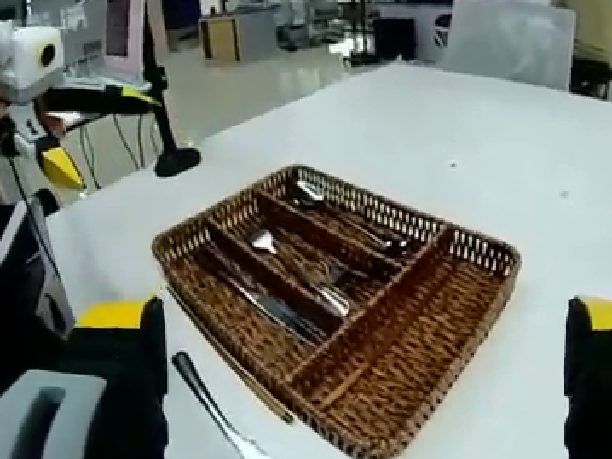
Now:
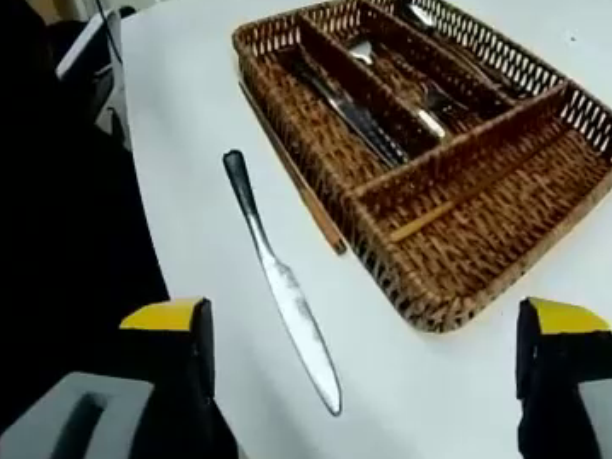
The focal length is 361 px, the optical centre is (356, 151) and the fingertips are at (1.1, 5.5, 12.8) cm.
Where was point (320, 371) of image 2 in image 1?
out of view
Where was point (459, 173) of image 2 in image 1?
[369, 335]
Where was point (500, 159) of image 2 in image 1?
[401, 312]
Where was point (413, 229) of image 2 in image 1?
[342, 391]
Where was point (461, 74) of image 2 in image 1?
[351, 248]
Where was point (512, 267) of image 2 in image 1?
[428, 397]
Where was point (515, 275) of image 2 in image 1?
[433, 401]
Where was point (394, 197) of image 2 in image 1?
[320, 370]
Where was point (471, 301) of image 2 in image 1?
[403, 432]
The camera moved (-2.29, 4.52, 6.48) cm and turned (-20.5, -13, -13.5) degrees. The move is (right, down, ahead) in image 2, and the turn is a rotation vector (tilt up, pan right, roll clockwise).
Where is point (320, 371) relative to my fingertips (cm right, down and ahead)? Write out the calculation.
Same point in image 1: out of view, so can't triangulate
Depth by eye ~ 18.1 cm
Right of the camera ~ -2.1 cm
Down from the camera ~ 12.8 cm
Offset = (right, down, depth) - fingertips = (-2.1, 12.8, 18.1) - (1.1, 5.5, 12.8) = (-3.2, 7.3, 5.3) cm
Between the fingers? no
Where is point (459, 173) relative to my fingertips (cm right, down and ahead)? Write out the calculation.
Same point in image 1: (369, 335)
Lens distortion: too large to triangulate
Depth by eye ~ 27.8 cm
Right of the camera ~ 8.1 cm
Down from the camera ~ 1.7 cm
Offset = (right, down, depth) - fingertips = (8.1, 1.7, 27.8) - (1.1, 5.5, 12.8) = (7.0, -3.8, 15.0) cm
Between the fingers? no
